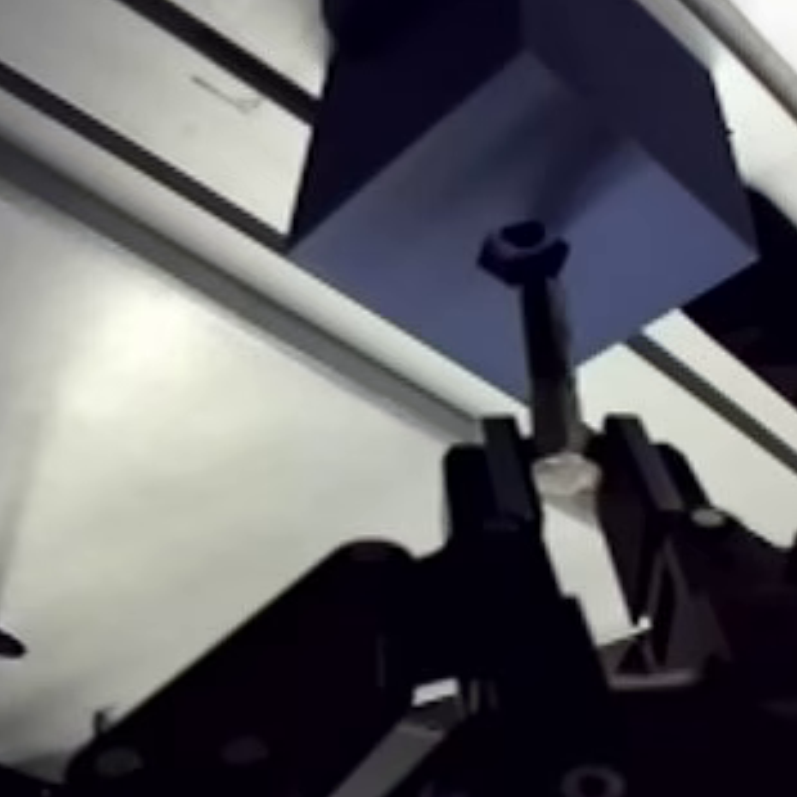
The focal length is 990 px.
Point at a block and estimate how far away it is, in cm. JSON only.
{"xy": [523, 132], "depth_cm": 18.5}
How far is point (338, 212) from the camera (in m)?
0.204
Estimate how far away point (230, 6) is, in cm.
24.5
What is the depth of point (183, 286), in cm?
31.9
